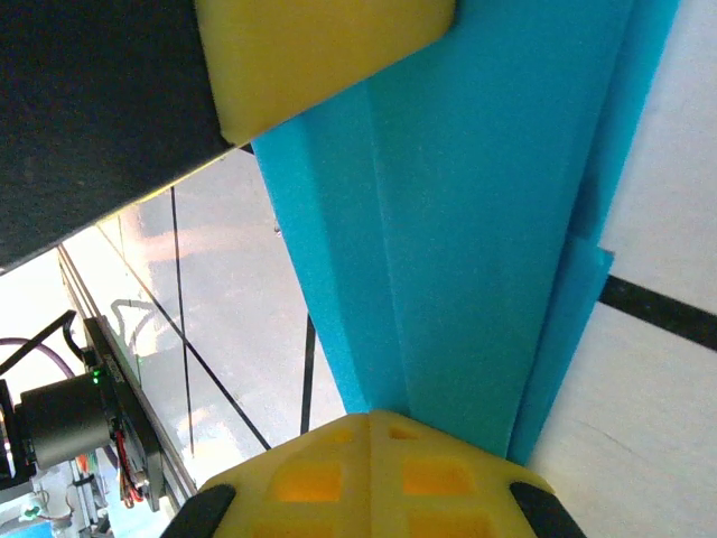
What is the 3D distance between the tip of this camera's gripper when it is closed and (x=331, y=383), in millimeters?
22

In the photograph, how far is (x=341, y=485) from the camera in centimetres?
6.5

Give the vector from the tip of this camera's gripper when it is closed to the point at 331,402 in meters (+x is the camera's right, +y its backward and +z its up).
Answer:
(-0.009, -0.021, 0.001)

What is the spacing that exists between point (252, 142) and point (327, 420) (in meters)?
0.073

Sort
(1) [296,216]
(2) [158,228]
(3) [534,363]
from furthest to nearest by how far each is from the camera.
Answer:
(2) [158,228] > (1) [296,216] > (3) [534,363]

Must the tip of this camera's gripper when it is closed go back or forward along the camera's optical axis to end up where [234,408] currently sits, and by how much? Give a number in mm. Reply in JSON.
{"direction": "forward", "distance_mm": 78}

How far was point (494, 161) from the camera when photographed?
0.061 meters

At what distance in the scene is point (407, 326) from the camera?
0.082 meters

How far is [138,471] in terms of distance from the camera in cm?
31.3

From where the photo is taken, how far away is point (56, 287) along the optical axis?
0.600 m

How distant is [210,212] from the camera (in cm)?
15.1

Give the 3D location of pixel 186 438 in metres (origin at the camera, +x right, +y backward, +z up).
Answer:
(-0.094, -0.241, -0.091)

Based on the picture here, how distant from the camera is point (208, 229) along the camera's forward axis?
0.155 meters

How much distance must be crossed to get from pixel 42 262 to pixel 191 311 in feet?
1.716

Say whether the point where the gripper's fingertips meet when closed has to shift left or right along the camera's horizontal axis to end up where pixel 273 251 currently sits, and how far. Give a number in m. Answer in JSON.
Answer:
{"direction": "left", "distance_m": 0.025}

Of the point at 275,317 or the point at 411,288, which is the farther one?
the point at 275,317

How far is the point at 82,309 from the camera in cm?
50.3

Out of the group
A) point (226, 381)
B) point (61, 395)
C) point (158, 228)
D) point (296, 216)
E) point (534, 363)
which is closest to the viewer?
point (534, 363)

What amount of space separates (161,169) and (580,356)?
0.190 feet

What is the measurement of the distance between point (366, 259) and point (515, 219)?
0.107ft

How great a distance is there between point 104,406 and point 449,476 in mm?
355

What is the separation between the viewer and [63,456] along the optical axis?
33.1 cm

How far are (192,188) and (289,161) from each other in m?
0.079

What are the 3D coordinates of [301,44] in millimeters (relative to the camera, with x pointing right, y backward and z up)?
(-6, -46, 24)

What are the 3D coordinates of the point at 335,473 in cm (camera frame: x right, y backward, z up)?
(-0.4, -7.0, -3.2)

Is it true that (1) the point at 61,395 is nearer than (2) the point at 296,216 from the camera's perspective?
No

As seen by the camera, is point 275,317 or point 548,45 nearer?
point 548,45
